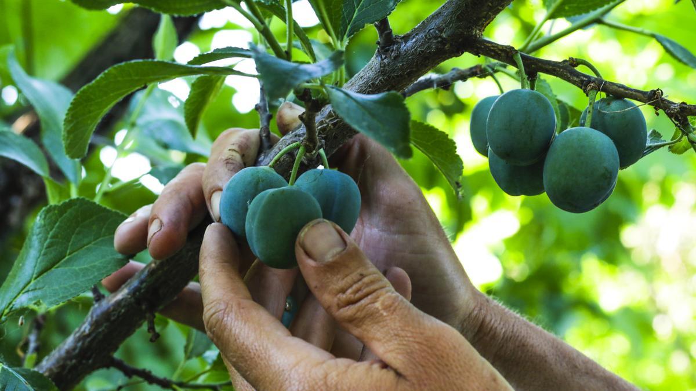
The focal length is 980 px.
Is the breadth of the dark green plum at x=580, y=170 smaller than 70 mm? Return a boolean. True
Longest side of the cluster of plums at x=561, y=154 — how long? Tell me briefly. 79 mm, roughly.
